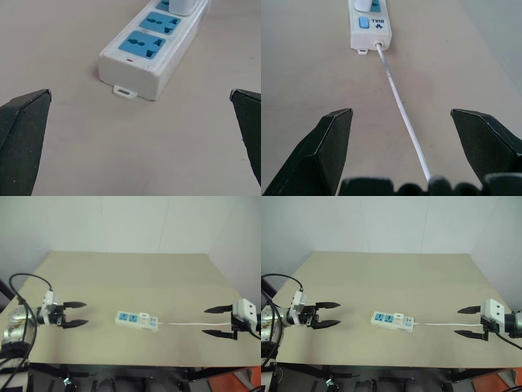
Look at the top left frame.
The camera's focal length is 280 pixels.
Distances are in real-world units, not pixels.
line length the spot at (138, 65) to the spot at (147, 26) ... 5.6 centimetres
line length the spot at (33, 108) to the spot at (163, 54) ... 16.8 centimetres
line length the spot at (62, 7) to the spot at (206, 52) ... 19.2 centimetres
